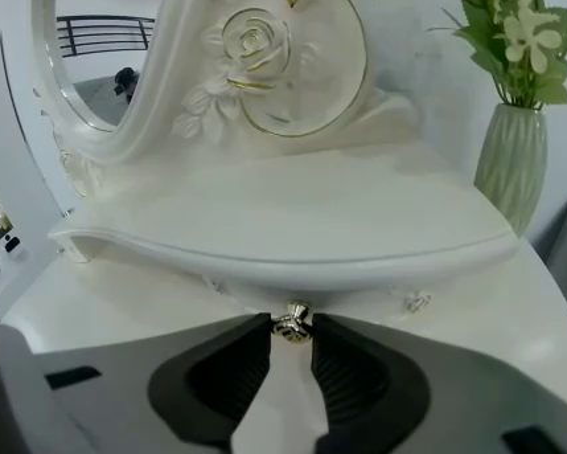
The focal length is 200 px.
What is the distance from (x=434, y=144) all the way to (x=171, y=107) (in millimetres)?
261

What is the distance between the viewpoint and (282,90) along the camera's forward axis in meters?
0.139

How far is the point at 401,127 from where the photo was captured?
133 millimetres

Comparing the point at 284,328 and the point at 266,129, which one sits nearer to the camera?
the point at 284,328

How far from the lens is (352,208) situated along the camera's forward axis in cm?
9.1

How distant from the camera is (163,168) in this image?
24.4 centimetres

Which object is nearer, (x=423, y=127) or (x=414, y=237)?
(x=414, y=237)

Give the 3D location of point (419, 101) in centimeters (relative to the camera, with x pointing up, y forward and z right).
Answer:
(9.7, 12.0, 10.6)

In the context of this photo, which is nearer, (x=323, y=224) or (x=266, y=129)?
(x=323, y=224)

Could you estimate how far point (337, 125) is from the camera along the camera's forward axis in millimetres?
145

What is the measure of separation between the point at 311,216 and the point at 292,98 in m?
0.109

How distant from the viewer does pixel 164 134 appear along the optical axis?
208mm

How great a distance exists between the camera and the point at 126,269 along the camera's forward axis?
27.2cm

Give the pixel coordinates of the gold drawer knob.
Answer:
(290, 326)

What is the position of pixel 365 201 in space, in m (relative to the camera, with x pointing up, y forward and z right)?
(0.012, 0.092, 0.040)

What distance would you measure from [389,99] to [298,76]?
0.240ft

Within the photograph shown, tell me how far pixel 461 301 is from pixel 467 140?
0.127m

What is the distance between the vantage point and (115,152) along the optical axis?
24.4cm
